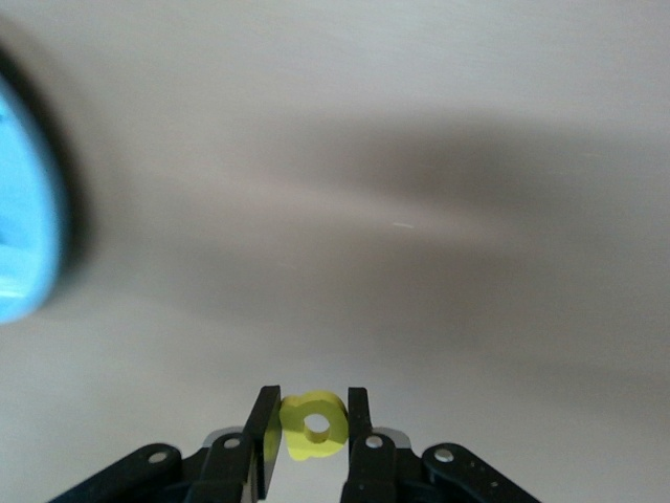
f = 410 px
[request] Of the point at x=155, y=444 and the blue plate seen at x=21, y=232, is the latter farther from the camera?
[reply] yes
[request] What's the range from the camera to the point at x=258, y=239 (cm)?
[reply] 22.4 centimeters
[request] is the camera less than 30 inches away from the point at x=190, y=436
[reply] yes
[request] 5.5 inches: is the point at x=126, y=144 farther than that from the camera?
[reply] yes
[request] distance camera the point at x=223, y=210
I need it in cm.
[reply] 22.2 centimeters
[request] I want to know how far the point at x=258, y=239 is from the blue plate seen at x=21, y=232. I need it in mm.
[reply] 152 millimeters
